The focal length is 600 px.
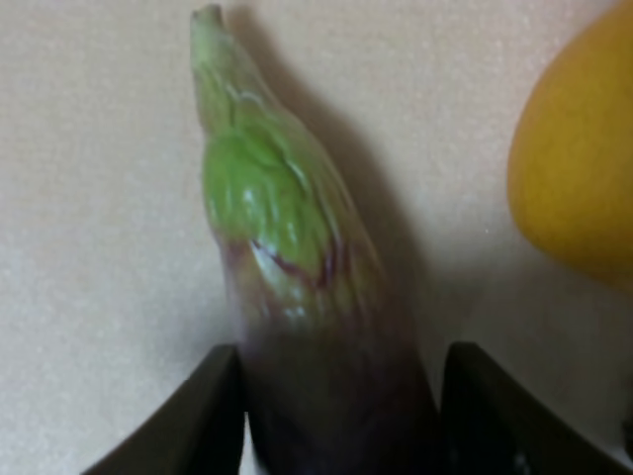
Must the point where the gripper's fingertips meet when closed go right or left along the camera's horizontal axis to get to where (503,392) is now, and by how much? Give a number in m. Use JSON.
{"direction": "right", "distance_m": 0.026}

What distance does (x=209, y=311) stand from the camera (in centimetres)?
12.1

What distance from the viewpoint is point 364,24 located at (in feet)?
0.366

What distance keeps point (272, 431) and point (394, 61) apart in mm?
71

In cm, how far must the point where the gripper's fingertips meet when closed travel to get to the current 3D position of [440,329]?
2.4

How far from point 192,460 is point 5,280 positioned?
62 millimetres

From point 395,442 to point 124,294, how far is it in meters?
0.060

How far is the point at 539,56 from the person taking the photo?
0.113 m

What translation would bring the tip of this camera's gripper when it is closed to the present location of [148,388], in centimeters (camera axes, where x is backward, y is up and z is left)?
(-0.1, 0.0, 3.9)

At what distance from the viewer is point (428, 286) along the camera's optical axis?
4.87 inches

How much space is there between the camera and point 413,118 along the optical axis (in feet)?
0.379

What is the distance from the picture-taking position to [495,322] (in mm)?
125

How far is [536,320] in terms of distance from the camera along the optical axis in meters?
0.125

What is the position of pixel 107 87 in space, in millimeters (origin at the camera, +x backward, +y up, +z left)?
(-110, 28, 39)

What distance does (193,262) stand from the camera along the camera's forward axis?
0.118m

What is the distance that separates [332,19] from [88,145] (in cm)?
5.1

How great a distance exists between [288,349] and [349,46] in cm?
5.7

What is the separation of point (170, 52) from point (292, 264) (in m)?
0.045

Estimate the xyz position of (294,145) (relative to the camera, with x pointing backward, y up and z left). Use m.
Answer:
(-0.102, 0.016, 0.005)

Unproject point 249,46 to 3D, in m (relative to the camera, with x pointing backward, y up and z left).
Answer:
(-0.111, 0.036, 0.013)

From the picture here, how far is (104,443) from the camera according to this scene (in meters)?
0.128
